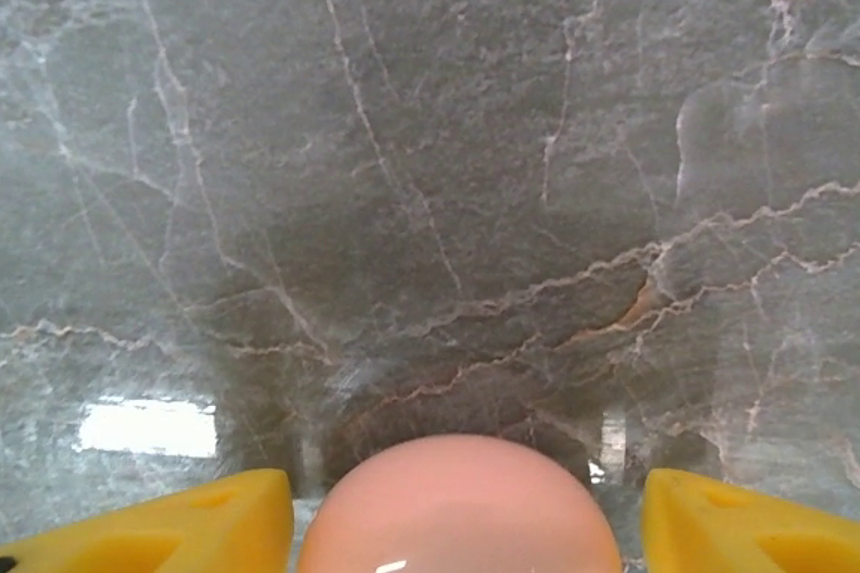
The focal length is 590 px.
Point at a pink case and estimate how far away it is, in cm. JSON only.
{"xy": [459, 551], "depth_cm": 7.6}
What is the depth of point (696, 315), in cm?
8.7
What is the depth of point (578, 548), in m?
0.08
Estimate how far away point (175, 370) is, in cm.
9.0
